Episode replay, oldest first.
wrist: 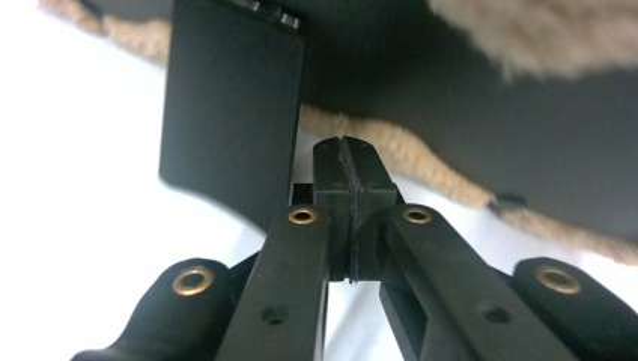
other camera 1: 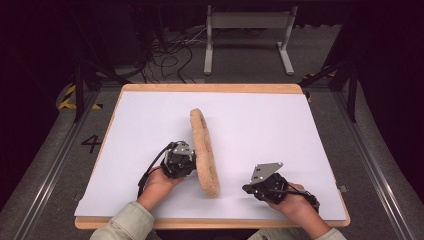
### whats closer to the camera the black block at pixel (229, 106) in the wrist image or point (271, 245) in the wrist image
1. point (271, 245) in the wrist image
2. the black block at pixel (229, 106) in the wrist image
1

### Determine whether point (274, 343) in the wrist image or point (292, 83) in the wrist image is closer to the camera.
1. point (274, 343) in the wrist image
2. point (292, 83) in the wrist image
1

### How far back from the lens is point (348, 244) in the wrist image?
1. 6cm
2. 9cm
2

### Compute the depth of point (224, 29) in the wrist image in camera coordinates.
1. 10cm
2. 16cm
1

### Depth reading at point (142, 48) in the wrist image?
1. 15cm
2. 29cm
1

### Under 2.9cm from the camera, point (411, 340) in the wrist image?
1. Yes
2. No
2

